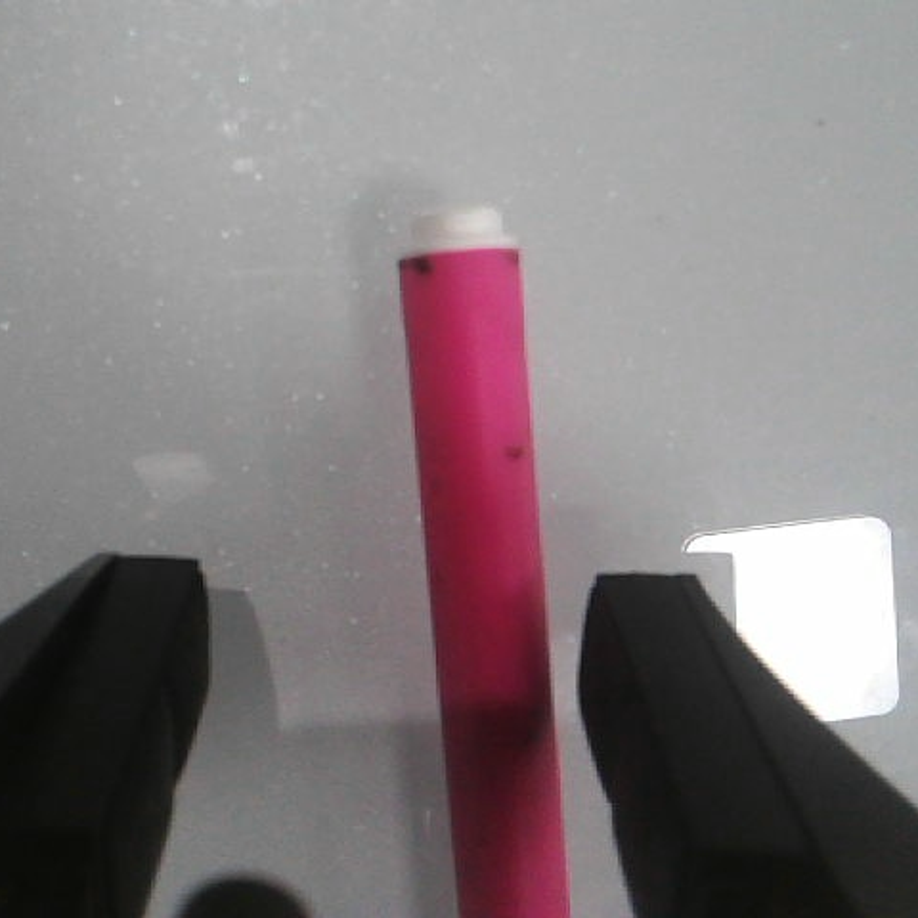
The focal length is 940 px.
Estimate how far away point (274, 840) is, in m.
0.133
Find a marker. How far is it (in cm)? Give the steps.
Pixel: (463, 295)
Opposite edges: (428, 570), (543, 561)
Size in the image = √((543 - 428)² + (570 - 561)²) = 115 px
True size ≈ 1.4 cm
Depth = focal length × true size / size in the image = 940 × 1.4 / 115 = 11.4 cm
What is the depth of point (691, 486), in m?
0.130
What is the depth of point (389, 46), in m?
0.124
